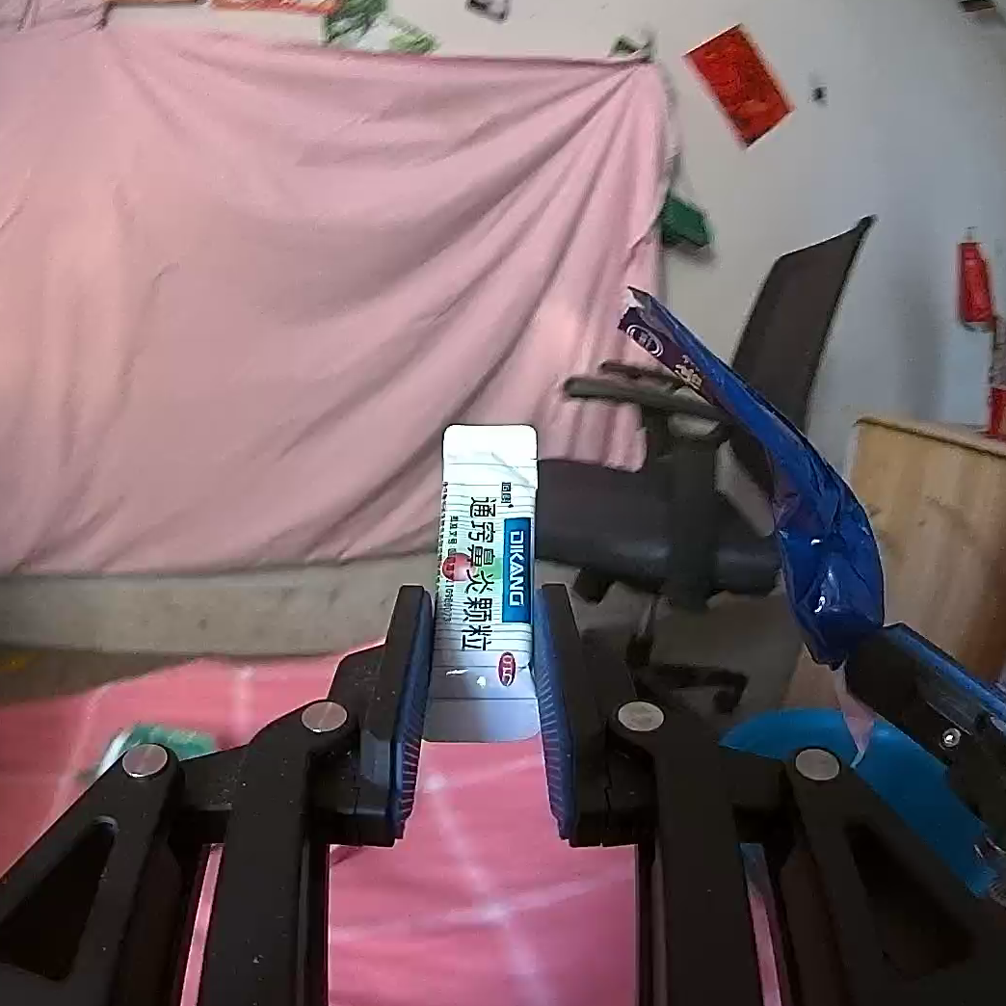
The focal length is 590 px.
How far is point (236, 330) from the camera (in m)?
1.060
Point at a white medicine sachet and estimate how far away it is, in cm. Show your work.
Pixel: (487, 564)
Opposite edges: (437, 583), (533, 584)
Size in the image = √((533 - 437)² + (584 - 583)²) = 96 px
Real size ≈ 2.0 cm
Distance from the camera = focal length · real size / size in the image = 590 · 2.0 / 96 = 12.3 cm
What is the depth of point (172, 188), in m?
0.955
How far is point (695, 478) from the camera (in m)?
0.659
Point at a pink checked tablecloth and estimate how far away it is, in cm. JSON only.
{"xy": [472, 911], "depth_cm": 20.5}
